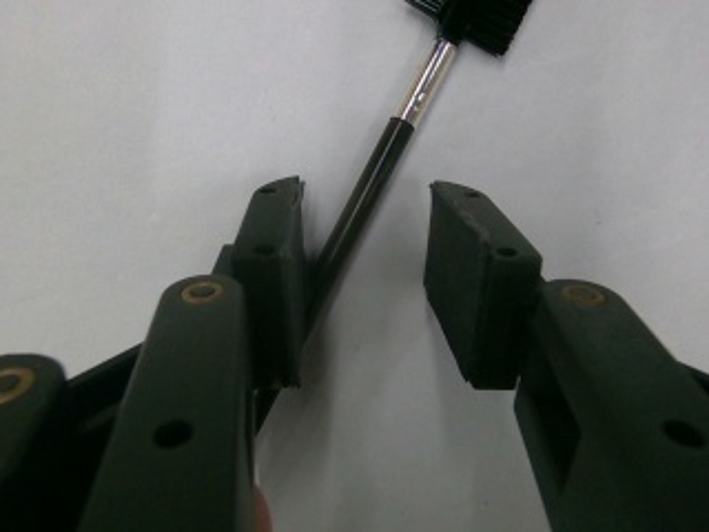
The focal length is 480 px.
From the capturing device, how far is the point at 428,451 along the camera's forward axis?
107 millimetres

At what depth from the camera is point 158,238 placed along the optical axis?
103mm

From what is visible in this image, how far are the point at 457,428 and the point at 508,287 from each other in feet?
0.16

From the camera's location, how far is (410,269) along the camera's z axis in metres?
0.11

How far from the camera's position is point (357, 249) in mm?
106

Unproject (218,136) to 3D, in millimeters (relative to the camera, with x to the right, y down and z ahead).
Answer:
(-30, -28, 104)

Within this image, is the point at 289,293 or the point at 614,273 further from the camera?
the point at 614,273

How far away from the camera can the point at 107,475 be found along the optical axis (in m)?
0.04

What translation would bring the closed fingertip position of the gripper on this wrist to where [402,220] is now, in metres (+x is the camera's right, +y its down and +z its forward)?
(0.009, -0.006, 0.000)

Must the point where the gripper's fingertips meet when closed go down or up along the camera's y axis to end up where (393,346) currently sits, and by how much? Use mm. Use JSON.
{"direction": "down", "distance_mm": 22}

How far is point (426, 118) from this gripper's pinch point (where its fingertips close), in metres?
0.03

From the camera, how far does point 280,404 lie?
10.5cm

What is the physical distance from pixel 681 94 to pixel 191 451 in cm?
12.8

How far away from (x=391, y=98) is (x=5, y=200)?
8.7cm

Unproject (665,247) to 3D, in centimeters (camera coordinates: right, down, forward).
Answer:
(7.2, -0.4, 11.2)

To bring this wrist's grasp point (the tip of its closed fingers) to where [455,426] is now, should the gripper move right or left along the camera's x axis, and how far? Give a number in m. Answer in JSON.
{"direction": "right", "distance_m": 0.021}

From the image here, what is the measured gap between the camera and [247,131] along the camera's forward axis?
0.344 feet

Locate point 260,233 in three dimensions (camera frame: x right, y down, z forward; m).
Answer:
(-0.015, -0.005, 0.077)

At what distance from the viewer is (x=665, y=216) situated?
113mm

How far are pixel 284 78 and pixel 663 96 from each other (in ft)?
0.29

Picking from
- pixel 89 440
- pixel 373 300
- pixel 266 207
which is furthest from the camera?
pixel 373 300

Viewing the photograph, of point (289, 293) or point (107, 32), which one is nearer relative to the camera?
point (289, 293)

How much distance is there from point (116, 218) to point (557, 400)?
3.61 inches

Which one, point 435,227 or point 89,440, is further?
point 435,227

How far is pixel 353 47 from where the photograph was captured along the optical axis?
0.11 meters

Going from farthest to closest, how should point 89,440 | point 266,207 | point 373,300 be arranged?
point 373,300, point 266,207, point 89,440
